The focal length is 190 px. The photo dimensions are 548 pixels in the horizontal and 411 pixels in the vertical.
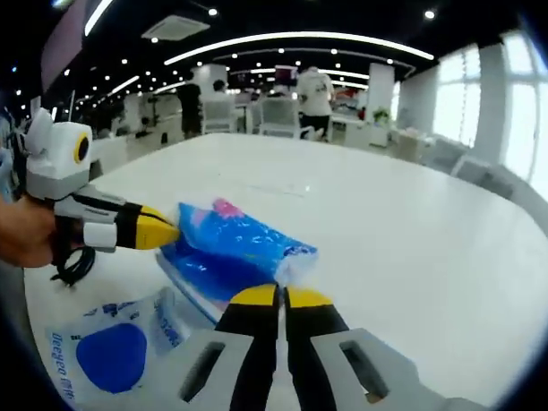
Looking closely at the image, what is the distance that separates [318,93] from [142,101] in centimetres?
466.2

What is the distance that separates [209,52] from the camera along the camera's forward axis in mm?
3806

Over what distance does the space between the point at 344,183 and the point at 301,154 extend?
26.8cm

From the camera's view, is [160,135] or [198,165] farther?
[160,135]

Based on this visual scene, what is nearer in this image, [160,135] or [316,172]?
[316,172]

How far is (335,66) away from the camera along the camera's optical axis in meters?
4.224

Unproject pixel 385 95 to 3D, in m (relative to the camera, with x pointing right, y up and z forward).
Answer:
(3.059, 3.042, 3.941)

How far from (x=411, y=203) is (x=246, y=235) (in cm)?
42.3

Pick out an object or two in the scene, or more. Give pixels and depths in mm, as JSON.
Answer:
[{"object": "blue packet", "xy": [235, 251], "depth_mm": 140}, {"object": "white table", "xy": [410, 251], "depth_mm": 243}]

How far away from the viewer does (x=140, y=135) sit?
400.1 centimetres

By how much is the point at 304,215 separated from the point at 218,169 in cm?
31.4

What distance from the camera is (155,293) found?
176 millimetres

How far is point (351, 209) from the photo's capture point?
35.4cm

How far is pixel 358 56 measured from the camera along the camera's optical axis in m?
3.577

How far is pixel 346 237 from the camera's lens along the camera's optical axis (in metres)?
0.278

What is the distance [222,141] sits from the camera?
2.939 ft

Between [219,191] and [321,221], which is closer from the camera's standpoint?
[321,221]

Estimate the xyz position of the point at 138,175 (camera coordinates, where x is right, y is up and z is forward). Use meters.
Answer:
(-0.441, 0.093, 0.499)
